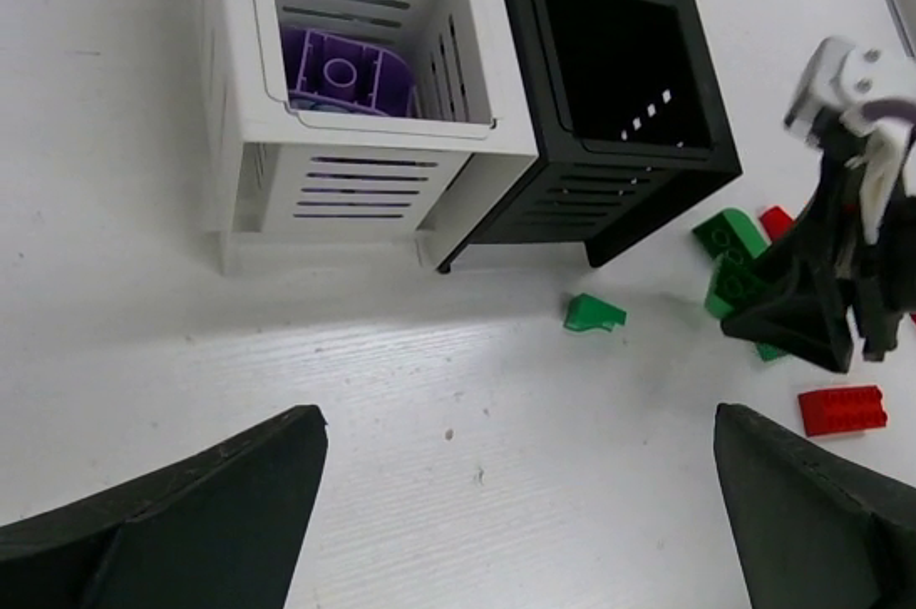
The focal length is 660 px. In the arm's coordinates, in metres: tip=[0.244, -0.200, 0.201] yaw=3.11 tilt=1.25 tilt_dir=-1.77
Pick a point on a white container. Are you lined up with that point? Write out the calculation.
White container: pixel (298, 174)
Going straight down, the gripper lands at: (350, 496)
Gap right in the picture ≈ -0.047 m
Gap up in the picture ≈ 0.113 m
Picture right, in the arm's axes = (cos(yaw), sin(yaw)) = (cos(3.11), sin(3.11)) = (-1.000, 0.032)
Picture up, in the arm's axes = (-sin(yaw), cos(yaw)) = (-0.032, -1.000)
Move = gap right × picture right + gap up × picture up = -0.047 × (-1.000, 0.032) + 0.113 × (-0.032, -1.000) = (0.043, -0.115) m
Target = tip + move = (0.244, -0.200) + (0.043, -0.115) = (0.287, -0.315) m
Length of the move = √(0.043² + (-0.115)²) = 0.123 m
Lined up (within 0.02 m)? 0.123 ≥ 0.02, so no
